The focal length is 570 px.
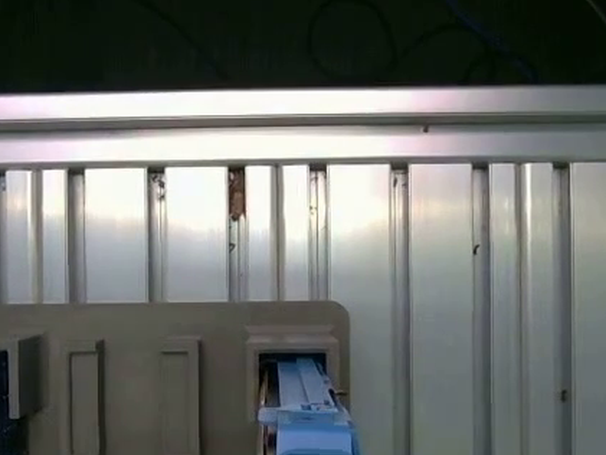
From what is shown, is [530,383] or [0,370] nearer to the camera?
[0,370]

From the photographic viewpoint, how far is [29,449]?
260 mm

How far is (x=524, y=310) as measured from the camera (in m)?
0.286

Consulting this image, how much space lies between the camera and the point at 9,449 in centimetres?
24.4

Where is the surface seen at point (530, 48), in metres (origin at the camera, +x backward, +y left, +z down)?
(-1.168, -0.444, -0.349)

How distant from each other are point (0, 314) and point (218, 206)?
11.8 centimetres

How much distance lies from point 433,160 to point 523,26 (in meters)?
1.017

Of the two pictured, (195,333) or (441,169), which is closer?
(195,333)

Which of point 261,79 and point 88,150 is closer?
point 88,150

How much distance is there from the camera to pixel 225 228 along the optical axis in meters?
0.282

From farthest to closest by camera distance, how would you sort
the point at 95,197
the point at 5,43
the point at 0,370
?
the point at 5,43 > the point at 95,197 > the point at 0,370

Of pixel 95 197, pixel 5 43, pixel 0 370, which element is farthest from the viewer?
pixel 5 43

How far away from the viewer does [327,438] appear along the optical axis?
126mm

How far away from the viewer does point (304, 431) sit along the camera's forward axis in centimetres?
12.9

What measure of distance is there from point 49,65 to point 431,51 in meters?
0.754

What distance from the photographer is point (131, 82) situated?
3.733 feet

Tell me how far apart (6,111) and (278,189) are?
14.1cm

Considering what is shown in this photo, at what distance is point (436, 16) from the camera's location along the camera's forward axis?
1162 mm

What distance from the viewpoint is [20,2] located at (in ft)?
3.733

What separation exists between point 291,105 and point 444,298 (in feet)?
0.397

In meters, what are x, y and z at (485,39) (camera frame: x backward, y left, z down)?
(-1.164, -0.356, -0.365)

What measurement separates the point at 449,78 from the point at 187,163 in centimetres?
97.4

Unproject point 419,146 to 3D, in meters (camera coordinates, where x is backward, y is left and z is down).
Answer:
(-0.289, -0.057, -0.040)
